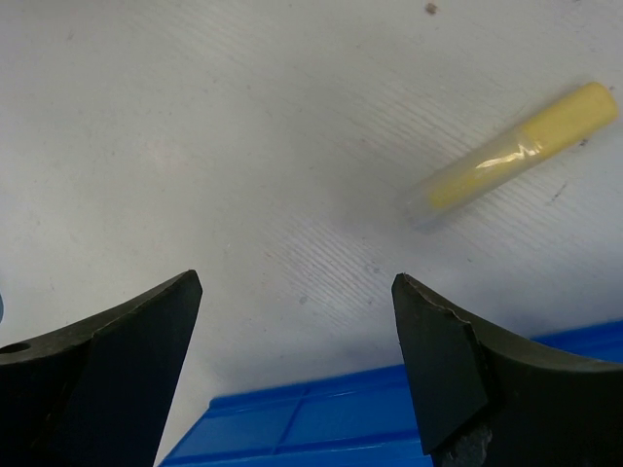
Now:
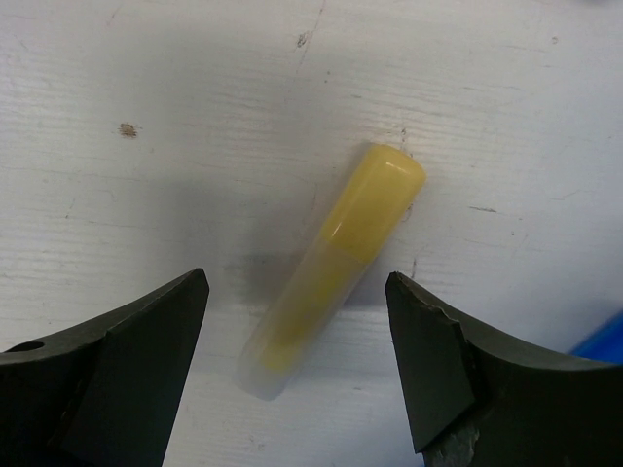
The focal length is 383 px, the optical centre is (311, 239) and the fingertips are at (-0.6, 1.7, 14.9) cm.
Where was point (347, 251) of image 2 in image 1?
[534, 141]
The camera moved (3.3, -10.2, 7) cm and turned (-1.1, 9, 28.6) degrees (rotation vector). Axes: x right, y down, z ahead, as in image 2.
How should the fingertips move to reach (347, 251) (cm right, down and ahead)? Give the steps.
Same point in image 1: (534, 141)
Lens distortion: small
Without the rotation = (534, 141) rotated by (1.1, -9, -28.6) degrees = (394, 64)
Disparity in y = 64 - 251 = -187 px
Pixels from centre = 64 - 239 = -175 px
Depth = (focal length * move down - pixels from centre * move ahead) / disparity = (383 * (-10.2) - (-175) * 7) / (-187) = (-3906.6 - (-1225)) / (-187) = -2681.6 / (-187) = 14.3 cm
Right of the camera = (x - centre x) * depth / focal length = (347 - 311) * 14.3 / 383 = 1.3 cm
Down from the camera = (y - centre y) * depth / focal length = (251 - 239) * 14.3 / 383 = 0.4 cm
Offset = (right, down, depth) - fingertips = (1.3, 0.4, 14.3) - (-0.6, 1.7, 14.9) = (1.9, -1.3, -0.6) cm
Would the fingertips close on that exact spot? maybe
